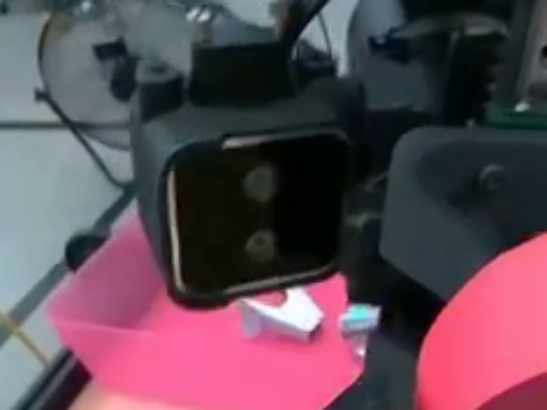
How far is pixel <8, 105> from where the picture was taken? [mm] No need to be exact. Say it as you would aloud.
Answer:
Three thousand four hundred sixty-one millimetres.
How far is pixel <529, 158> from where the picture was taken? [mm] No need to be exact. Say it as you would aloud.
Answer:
One hundred thirty-five millimetres.
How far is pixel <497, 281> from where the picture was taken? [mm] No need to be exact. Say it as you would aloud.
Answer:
Ninety-four millimetres.
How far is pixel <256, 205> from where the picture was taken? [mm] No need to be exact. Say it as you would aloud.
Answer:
One hundred seventy-five millimetres.
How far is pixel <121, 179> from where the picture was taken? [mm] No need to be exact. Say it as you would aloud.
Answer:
Two thousand six hundred fifty-nine millimetres.
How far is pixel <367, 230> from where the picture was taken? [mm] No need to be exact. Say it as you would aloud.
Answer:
One hundred seventy-two millimetres.
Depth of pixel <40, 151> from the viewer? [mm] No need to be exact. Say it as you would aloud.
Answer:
Three thousand seven millimetres.
